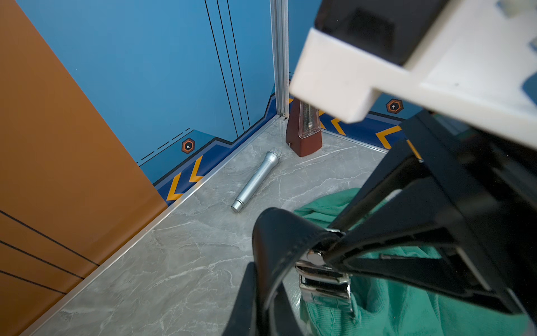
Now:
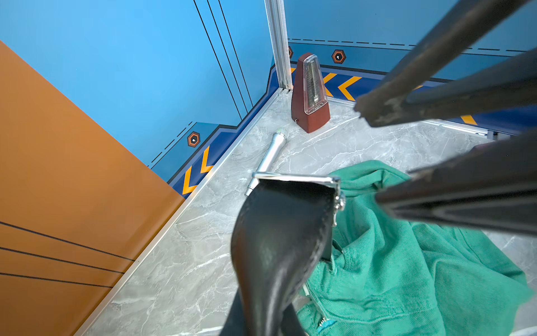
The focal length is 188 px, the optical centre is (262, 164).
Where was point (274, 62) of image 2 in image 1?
[274, 91]
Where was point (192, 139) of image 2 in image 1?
[187, 145]
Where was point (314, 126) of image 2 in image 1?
[306, 151]
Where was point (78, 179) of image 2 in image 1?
[62, 161]
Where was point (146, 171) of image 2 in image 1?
[134, 167]
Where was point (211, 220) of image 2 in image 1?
[193, 230]
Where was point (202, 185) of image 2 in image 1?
[188, 194]
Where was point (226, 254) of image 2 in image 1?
[203, 267]
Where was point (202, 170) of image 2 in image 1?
[191, 179]
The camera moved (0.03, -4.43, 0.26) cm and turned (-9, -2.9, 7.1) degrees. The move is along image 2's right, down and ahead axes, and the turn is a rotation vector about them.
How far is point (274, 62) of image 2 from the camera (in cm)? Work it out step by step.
In image 1: (274, 91)
Lens distortion: small, but non-square pixels can throw off triangulation
Estimated depth ≈ 74.5 cm
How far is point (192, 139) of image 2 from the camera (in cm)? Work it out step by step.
In image 1: (187, 145)
Lens distortion: small
With the camera's turn undone = (187, 145) rotated by (9, 2.9, -7.1) degrees = (193, 124)
Shift in y = 124 − 139 = -15 px
Pixels from centre = 124 − 164 = -40 px
Depth = (focal length × move down − pixels from centre × move ahead) ÷ shift = (188 × (-4.43) − (-40) × 0.26) ÷ (-15) = (-832.84 − (-10.4)) ÷ (-15) = -822.44 ÷ (-15) = 54.8 cm
